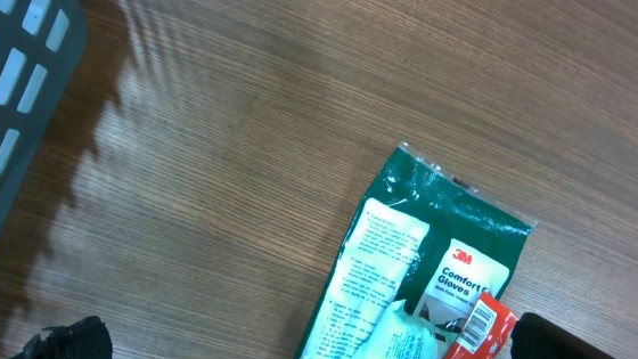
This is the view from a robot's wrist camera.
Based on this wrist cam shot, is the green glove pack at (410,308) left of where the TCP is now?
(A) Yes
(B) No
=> B
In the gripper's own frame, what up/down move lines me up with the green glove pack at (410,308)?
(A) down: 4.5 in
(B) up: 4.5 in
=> A
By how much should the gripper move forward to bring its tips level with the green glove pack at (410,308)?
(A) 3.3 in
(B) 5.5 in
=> B
